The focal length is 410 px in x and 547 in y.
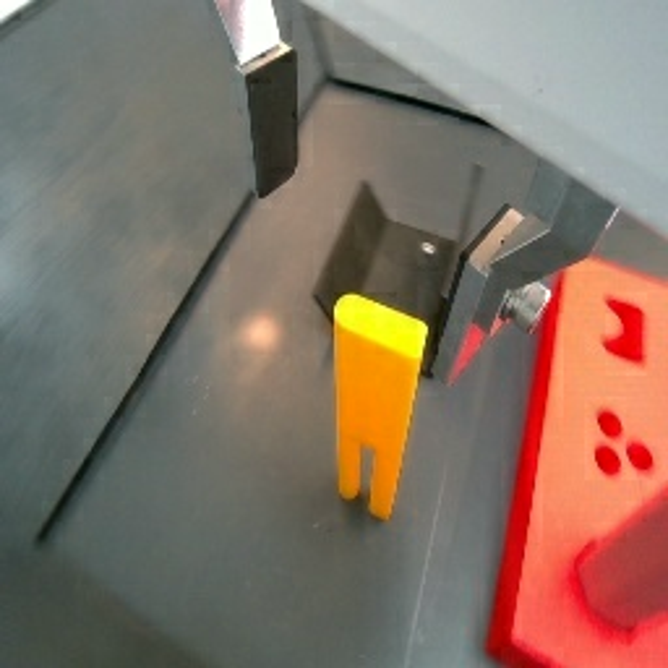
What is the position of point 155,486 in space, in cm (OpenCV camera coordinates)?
(-12.7, 8.3, 30.1)

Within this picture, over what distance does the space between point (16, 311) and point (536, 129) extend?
34.1 centimetres

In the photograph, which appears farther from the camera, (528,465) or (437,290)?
(437,290)

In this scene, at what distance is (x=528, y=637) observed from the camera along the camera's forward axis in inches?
8.07

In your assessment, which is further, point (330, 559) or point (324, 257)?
point (324, 257)

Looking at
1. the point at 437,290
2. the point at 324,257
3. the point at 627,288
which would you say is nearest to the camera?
the point at 627,288

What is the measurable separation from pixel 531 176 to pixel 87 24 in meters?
0.446

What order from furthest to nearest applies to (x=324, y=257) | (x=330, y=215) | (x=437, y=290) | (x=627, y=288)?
1. (x=330, y=215)
2. (x=324, y=257)
3. (x=437, y=290)
4. (x=627, y=288)

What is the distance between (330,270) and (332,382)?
7.1 centimetres

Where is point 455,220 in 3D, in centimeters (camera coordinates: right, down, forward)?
(13.2, -8.9, 41.6)

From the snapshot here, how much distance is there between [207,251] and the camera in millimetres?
392

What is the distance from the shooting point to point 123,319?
0.335m

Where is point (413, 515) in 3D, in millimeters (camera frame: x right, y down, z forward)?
(61, 94, 284)

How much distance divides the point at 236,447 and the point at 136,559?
0.285ft

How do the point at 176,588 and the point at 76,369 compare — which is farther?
the point at 76,369

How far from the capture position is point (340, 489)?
28.8 centimetres

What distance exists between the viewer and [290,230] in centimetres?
41.9

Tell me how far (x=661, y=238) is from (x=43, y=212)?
0.550 meters

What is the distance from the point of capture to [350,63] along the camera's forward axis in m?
0.530

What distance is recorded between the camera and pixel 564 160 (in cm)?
6.6

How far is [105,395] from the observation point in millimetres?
318

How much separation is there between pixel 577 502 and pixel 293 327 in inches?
9.07

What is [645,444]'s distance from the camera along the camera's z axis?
0.248 metres
